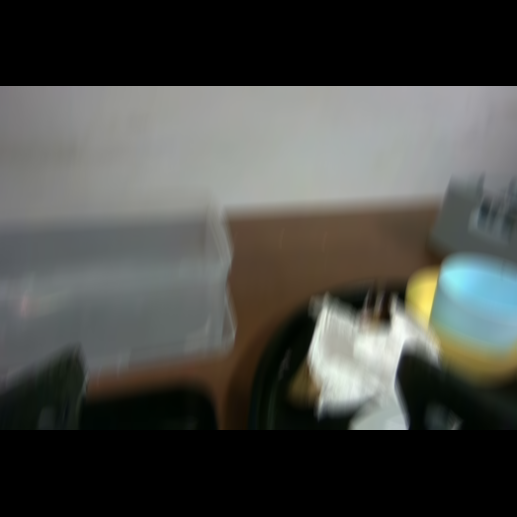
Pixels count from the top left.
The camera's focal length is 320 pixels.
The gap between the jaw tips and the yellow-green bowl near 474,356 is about twenty-seven centimetres.
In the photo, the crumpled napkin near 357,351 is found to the right of the gripper.
